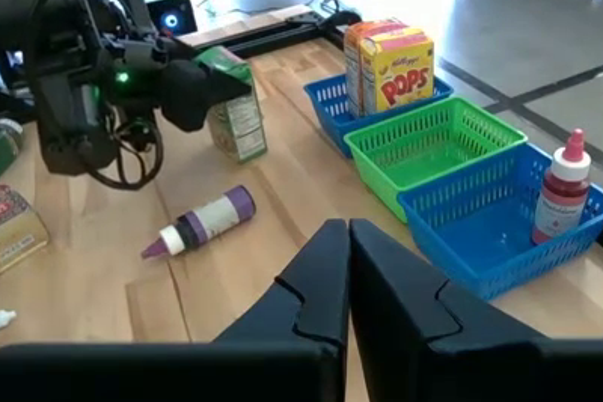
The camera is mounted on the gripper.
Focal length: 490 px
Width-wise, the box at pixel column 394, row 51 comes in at 80 millimetres.
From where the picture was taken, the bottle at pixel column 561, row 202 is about 397 millimetres away.
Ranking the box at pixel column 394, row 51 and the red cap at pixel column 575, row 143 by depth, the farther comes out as the box.
